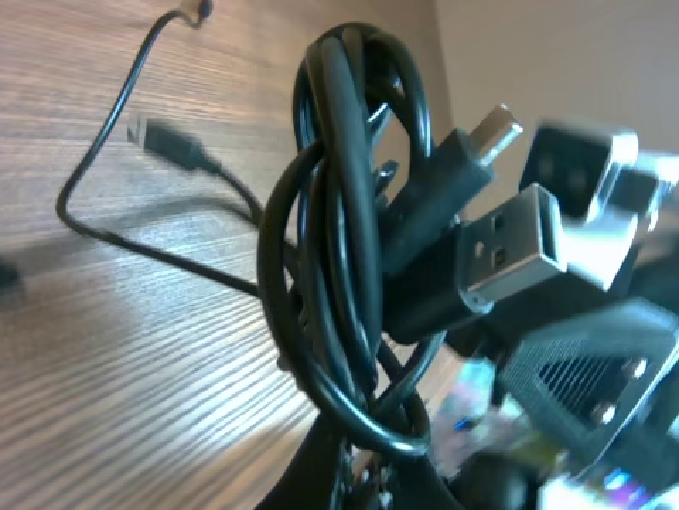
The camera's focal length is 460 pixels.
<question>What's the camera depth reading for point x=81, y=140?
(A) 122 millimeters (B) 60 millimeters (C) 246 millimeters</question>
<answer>C</answer>
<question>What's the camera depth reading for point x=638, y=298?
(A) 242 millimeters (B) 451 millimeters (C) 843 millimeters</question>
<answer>A</answer>
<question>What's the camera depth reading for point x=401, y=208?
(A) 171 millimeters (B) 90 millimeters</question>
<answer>B</answer>
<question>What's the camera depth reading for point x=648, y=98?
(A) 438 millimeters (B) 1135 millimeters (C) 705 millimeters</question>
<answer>C</answer>
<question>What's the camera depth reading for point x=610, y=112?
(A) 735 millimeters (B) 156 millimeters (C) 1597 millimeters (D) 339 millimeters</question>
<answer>A</answer>
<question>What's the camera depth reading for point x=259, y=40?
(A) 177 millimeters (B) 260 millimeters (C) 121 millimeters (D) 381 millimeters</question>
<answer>D</answer>
